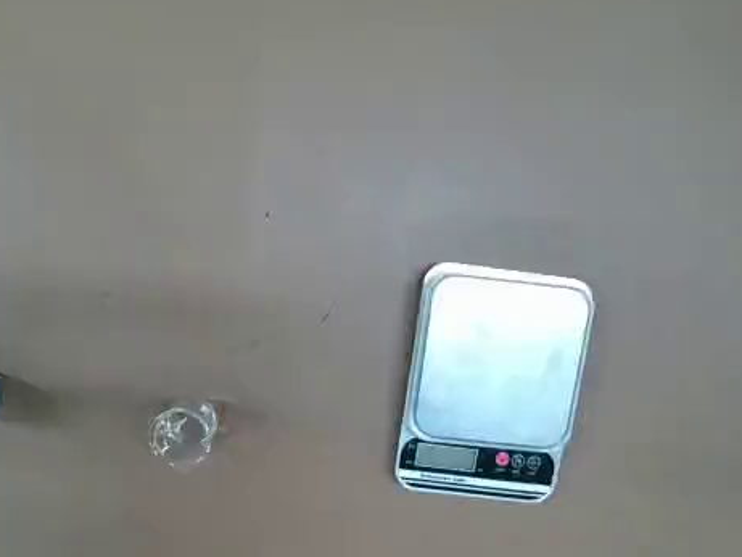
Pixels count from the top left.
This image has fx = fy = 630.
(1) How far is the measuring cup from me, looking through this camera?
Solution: The measuring cup appears at a camera distance of 56.5 cm.
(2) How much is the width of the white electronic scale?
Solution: The true width of the white electronic scale is 15.0 cm.
